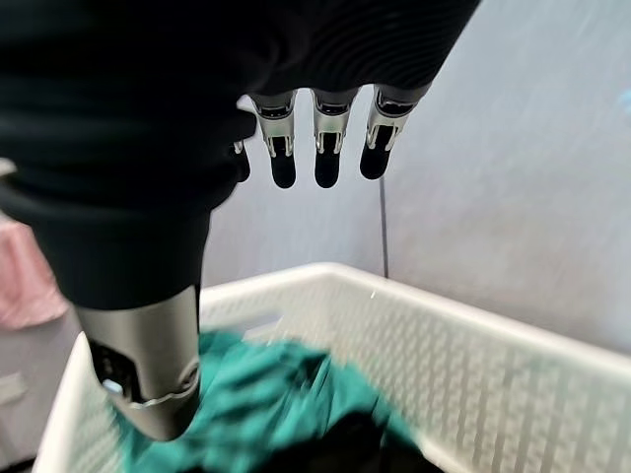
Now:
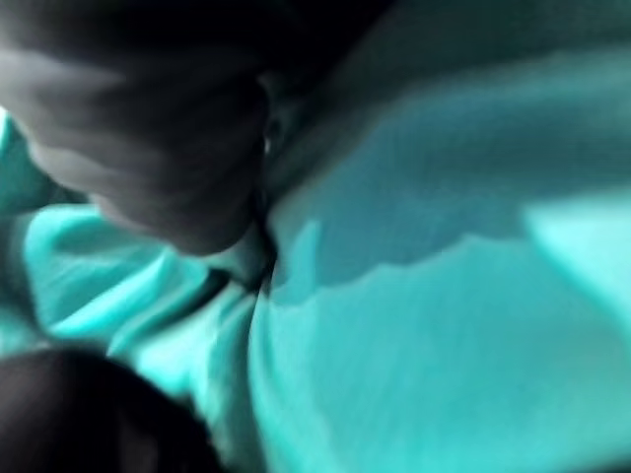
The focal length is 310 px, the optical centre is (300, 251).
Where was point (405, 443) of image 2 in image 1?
out of view
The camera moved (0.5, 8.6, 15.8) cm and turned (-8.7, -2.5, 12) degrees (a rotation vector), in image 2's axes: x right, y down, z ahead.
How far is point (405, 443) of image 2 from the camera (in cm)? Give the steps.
In image 1: out of view, so can't triangulate
Depth ≈ 5.2 cm
